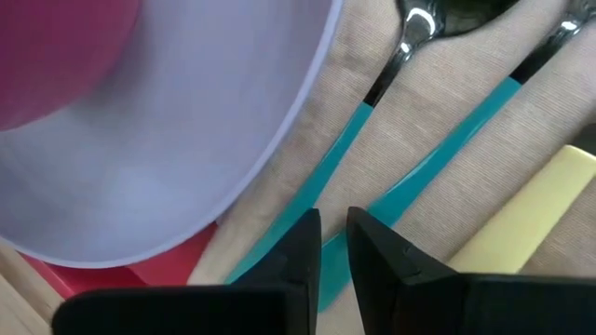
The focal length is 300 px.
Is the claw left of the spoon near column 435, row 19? Yes
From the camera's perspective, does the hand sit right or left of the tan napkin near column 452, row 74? Left
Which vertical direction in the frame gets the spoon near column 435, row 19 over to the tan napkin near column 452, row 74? Down
